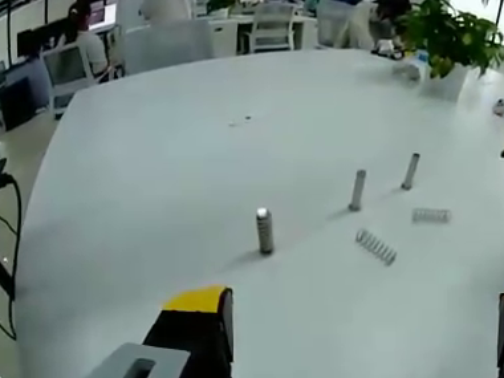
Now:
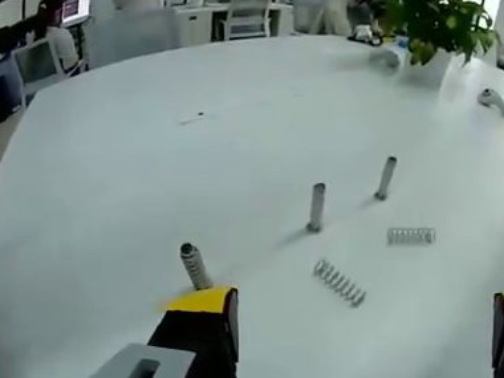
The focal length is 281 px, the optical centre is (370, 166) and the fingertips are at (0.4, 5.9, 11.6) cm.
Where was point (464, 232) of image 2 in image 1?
[477, 215]
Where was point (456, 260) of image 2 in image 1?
[471, 237]
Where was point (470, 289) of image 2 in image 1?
[481, 258]
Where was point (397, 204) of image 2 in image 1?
[419, 193]
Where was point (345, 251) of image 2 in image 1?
[379, 226]
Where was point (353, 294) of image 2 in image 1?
[387, 254]
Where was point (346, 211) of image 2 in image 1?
[378, 198]
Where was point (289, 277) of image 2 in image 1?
[334, 244]
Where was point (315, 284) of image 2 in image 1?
[356, 248]
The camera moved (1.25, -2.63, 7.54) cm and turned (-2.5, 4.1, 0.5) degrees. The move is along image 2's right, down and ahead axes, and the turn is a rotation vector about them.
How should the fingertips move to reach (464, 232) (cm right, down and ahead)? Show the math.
Same point in image 1: (477, 215)
Lens distortion: small
Without the rotation = (477, 215) rotated by (2.5, -4.1, -0.5) degrees = (454, 201)
Disparity in y = 201 - 232 = -31 px
Pixels from centre = 201 - 166 = 35 px
Depth = (focal length × move down - pixels from centre × move ahead) / disparity = (281 × (-2.63) - 35 × 7.54) / (-31) = (-739.03 - 263.9) / (-31) = -1002.93 / (-31) = 32.4 cm
Right of the camera ≈ 11.5 cm
Down from the camera ≈ 8.1 cm
From the fingertips = (right, down, depth) - fingertips = (11.5, 8.1, 32.4) - (0.4, 5.9, 11.6) = (11.1, 2.2, 20.8) cm
Between the fingers? no
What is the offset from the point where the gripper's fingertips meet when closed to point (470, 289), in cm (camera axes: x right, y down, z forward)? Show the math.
Same point in image 1: (481, 258)
Lens distortion: too large to triangulate
Depth by eye ≈ 25.7 cm
Right of the camera ≈ 10.3 cm
Down from the camera ≈ 12.7 cm
From the fingertips = (right, down, depth) - fingertips = (10.3, 12.7, 25.7) - (0.4, 5.9, 11.6) = (9.9, 6.8, 14.1) cm
Between the fingers? no
